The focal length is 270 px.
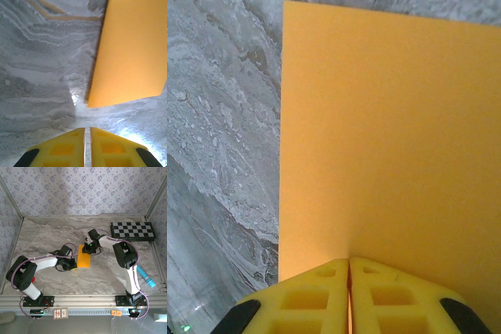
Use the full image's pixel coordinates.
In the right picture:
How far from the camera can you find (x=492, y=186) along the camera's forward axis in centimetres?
5.6

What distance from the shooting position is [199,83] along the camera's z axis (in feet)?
0.41

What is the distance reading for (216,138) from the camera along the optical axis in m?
0.13

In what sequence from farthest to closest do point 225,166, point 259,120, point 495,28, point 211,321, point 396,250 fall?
point 211,321, point 225,166, point 259,120, point 396,250, point 495,28

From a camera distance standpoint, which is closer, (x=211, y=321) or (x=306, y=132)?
(x=306, y=132)

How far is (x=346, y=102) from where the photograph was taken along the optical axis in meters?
0.07

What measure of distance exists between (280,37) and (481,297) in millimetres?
91

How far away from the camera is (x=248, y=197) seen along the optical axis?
0.418 ft

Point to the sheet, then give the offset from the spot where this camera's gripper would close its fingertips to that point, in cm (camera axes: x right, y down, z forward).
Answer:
(424, 139), offset (1.5, -4.2, -3.0)

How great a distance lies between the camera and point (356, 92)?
71 mm

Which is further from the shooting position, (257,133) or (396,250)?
(257,133)

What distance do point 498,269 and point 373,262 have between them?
1.38 inches

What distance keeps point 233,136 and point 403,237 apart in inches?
3.27

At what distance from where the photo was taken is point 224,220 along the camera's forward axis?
153 millimetres

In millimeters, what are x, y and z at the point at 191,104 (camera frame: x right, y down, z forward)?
(-70, -30, 136)

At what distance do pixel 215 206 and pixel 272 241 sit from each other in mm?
50

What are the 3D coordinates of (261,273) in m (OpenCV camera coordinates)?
(-0.037, 0.056, 0.143)

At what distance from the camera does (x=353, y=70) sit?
0.228ft
